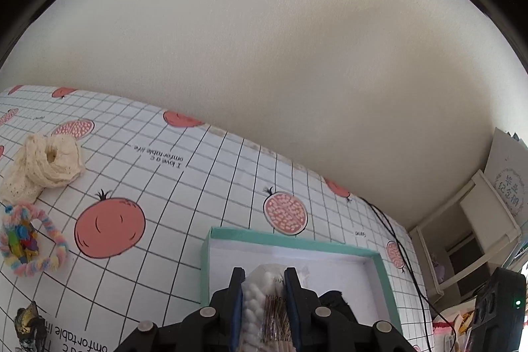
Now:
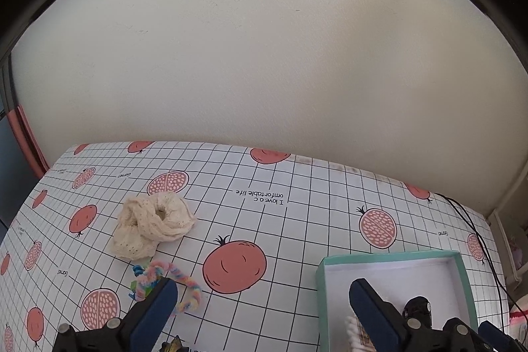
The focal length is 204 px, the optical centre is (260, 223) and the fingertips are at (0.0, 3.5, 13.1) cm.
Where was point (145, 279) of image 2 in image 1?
[9, 219]
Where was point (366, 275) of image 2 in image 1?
[263, 261]
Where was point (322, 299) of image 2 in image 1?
[204, 280]
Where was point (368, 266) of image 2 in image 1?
[267, 250]
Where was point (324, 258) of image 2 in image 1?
[212, 228]
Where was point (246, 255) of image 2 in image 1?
[125, 215]
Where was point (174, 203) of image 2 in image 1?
[67, 147]
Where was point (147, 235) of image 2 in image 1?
[30, 176]
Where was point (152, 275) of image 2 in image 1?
[17, 216]
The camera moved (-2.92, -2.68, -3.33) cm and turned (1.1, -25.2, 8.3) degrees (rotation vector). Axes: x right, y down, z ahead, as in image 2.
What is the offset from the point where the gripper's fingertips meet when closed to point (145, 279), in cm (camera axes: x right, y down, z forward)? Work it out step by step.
Match in image 1: (9, 219)
Lens distortion: too large to triangulate
Estimated depth ~ 14.9 cm
Right of the camera ~ -9.8 cm
Down from the camera ~ 4.8 cm
From the fingertips = (right, down, depth) - fingertips = (-9.8, 4.8, 14.9) - (0.0, 3.5, 13.1) = (-9.8, 1.3, 1.8) cm
Between the fingers? no
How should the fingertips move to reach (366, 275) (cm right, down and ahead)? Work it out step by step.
Match in image 1: (263, 261)
Lens distortion: too large to triangulate
Estimated depth ~ 20.0 cm
Right of the camera ~ 11.8 cm
Down from the camera ~ 5.8 cm
From the fingertips = (right, down, depth) - fingertips = (11.8, 5.8, 20.0) - (0.0, 3.5, 13.1) = (11.8, 2.3, 6.9) cm
Between the fingers? no
